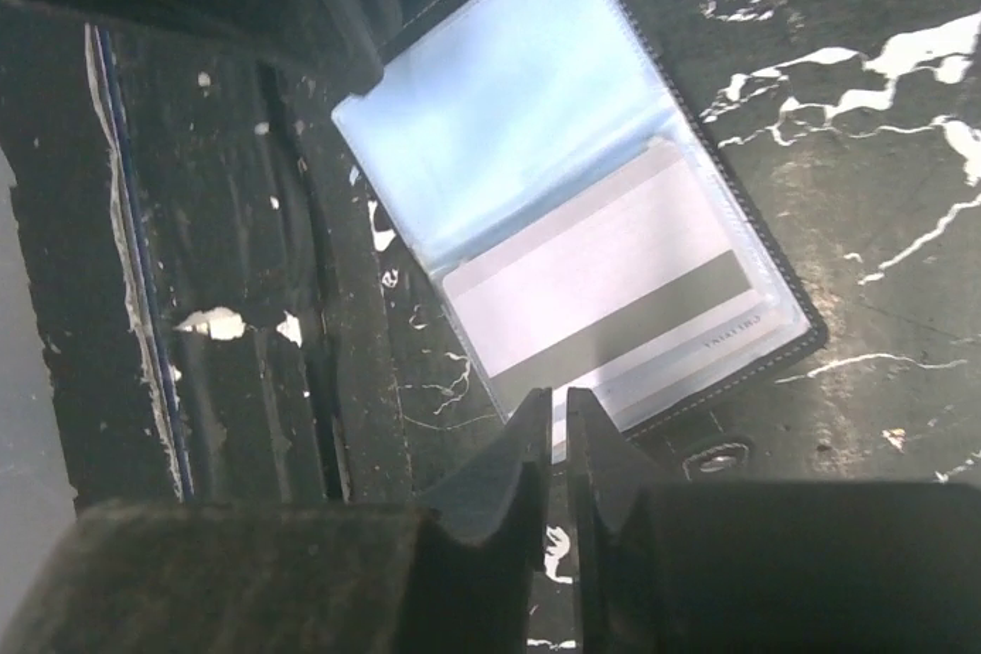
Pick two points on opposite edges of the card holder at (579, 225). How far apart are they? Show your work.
True size ≈ 14.4 cm
Edges: (453, 12), (685, 409)
Size in pixels = √((685 − 453)² + (409 − 12)²) = 460 px
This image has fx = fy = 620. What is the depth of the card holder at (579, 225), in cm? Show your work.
Depth = focal length × true size / size in pixels = 620 × 14.4 / 460 = 19.4 cm
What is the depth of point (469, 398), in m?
0.214
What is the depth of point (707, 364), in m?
0.185
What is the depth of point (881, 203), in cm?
18.0
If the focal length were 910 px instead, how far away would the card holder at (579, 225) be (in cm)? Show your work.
Depth = focal length × true size / size in pixels = 910 × 14.4 / 460 = 28.5 cm
